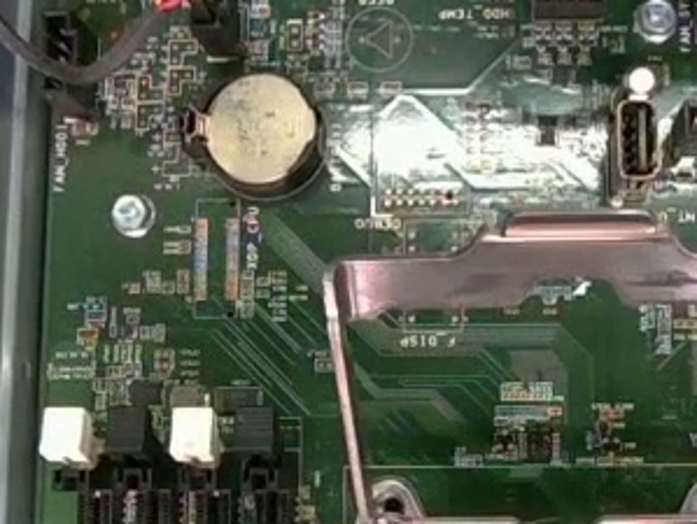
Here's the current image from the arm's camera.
Q1. What's the depth to the surface at (38,12)?
A) 852 mm B) 393 mm C) 182 mm
A1. C)

Q2. Straight-line distance, the surface at (5,329) to the surface at (38,12)?
A) 27 mm B) 12 mm C) 126 mm D) 58 mm
A2. D)

Q3. Which one is deeper in the image, the surface at (180,313) or the surface at (451,289)?
A) the surface at (451,289) B) the surface at (180,313)
A3. B)

Q4. The surface at (318,82) — depth?
A) 17 mm B) 37 mm C) 80 mm D) 176 mm
A4. D)

Q5. Estimate the real-world distance between the surface at (194,117) and the surface at (206,257).
A) 24 mm B) 53 mm
A5. A)

Q6. Can you tell if the surface at (5,329) is more than 120 mm away from the camera?
A) Yes B) No
A6. A)

